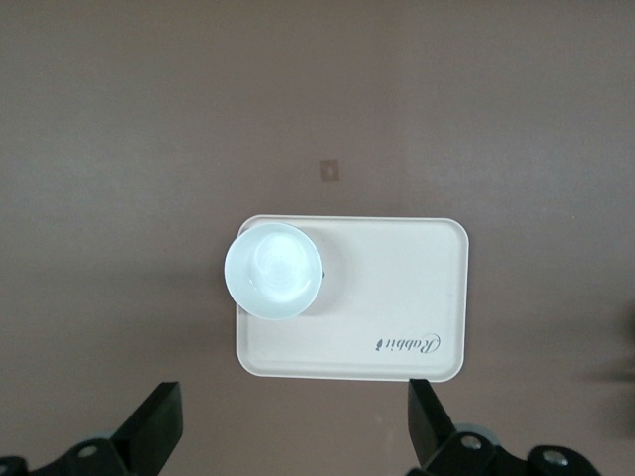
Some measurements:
true width of the white bowl at (275, 270): 12.1 centimetres
depth reading for the white bowl at (275, 270): 50.5 centimetres
the beige tray at (396, 298) observed depth: 51.6 centimetres
